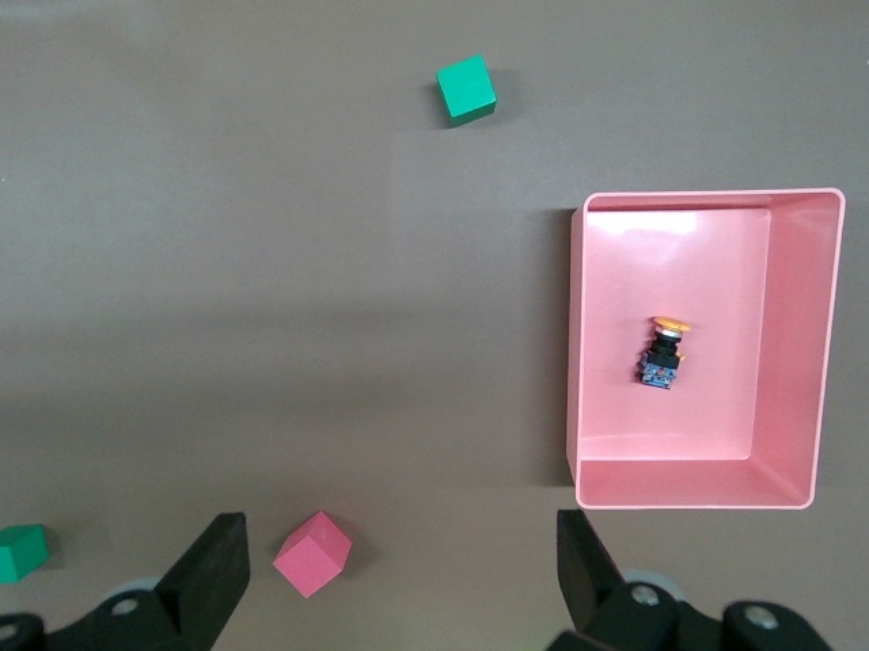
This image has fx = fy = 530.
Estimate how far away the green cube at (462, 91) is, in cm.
54.1
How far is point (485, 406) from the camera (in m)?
0.635
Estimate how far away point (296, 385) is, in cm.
64.4
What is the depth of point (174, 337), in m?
0.642
